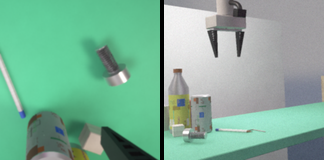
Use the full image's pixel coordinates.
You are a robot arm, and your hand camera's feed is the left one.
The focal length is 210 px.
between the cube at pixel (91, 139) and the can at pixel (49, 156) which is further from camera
The farther one is the cube.
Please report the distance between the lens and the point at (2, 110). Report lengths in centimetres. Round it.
Estimated at 35 cm.
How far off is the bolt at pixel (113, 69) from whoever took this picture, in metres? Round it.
The camera is 0.34 m from the bolt at pixel (113, 69).
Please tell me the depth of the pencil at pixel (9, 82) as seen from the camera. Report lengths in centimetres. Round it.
Depth: 33 cm.
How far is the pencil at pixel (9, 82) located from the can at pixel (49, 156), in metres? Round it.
Straight line: 0.14 m.
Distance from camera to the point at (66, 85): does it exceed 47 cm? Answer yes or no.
No.
